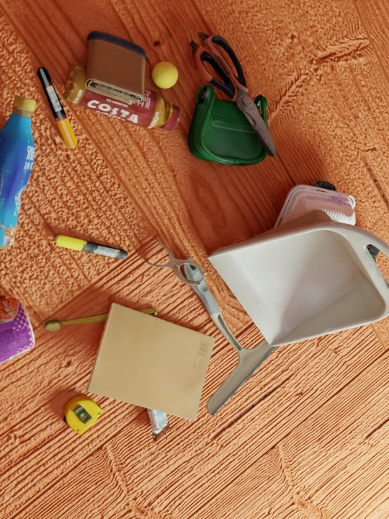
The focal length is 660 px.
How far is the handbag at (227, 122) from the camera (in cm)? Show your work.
Edge pixels: (190, 123), (265, 123)
Physical span across the view ~ 12.0 cm
Span in the image = 265 - 190 = 75 px
Depth = focal length * physical span / span in the image = 660 * 12.0 / 75 = 105.6 cm
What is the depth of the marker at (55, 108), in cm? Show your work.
Edge pixels: (40, 67), (73, 148)
Physical span across the view ~ 13.0 cm
Span in the image = sqrt((73 - 40)**2 + (148 - 67)**2) = 87 px
Depth = focal length * physical span / span in the image = 660 * 13.0 / 87 = 98.6 cm
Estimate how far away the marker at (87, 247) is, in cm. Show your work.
Edge pixels: (55, 239), (127, 256)
Physical span across the view ~ 11.8 cm
Span in the image = sqrt((127 - 55)**2 + (256 - 239)**2) = 74 px
Depth = focal length * physical span / span in the image = 660 * 11.8 / 74 = 105.2 cm
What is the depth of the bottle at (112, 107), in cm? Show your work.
Edge pixels: (66, 81), (179, 120)
Physical span across the view ~ 18.0 cm
Span in the image = sqrt((179 - 66)**2 + (120 - 81)**2) = 120 px
Depth = focal length * physical span / span in the image = 660 * 18.0 / 120 = 99.0 cm
